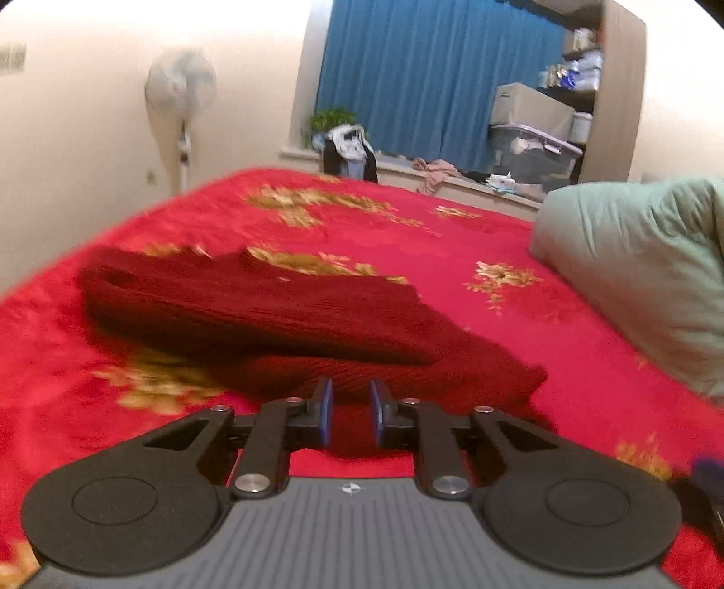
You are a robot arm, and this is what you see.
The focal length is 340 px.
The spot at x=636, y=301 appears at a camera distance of 54.7 cm.
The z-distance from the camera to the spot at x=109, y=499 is 4.4 cm.
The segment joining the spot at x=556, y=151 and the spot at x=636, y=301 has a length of 157.5 cm.
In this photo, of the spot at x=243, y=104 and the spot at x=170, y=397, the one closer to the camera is the spot at x=170, y=397.
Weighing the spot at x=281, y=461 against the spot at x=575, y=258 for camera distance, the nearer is the spot at x=281, y=461.
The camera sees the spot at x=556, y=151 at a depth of 165.1 cm.
